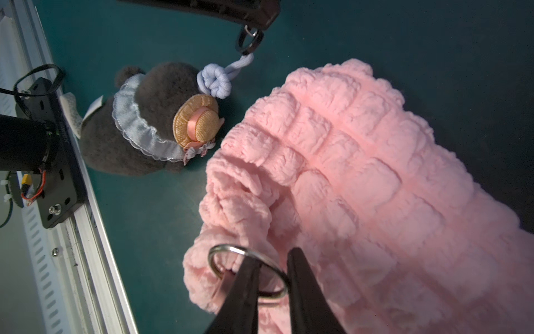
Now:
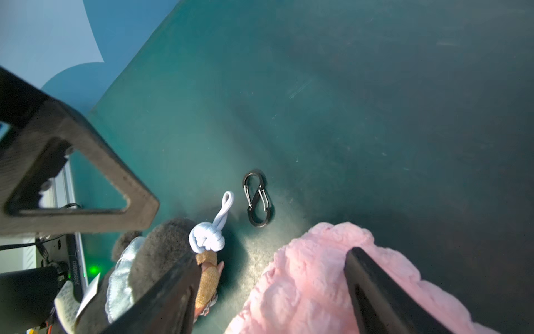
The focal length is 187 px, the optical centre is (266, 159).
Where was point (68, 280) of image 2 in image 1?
[57, 136]
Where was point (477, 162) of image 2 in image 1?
[475, 53]
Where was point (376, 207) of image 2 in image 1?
hidden
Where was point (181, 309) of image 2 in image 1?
on the gripper
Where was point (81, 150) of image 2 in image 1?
moved
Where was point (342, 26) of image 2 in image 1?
out of view
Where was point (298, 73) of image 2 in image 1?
out of view
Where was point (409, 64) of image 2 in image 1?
out of view
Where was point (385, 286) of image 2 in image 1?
on the gripper
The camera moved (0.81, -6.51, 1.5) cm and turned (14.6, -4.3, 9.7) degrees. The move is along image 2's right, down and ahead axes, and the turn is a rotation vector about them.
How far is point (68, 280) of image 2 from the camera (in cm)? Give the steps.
Match in image 1: (57, 136)
Lens distortion: small, but non-square pixels can throw off triangulation
Depth ≈ 24.6 cm
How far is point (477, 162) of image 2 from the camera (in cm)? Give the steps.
Match in image 1: (475, 53)
Lens distortion: small, but non-square pixels can throw off triangulation
Depth ≈ 12.8 cm
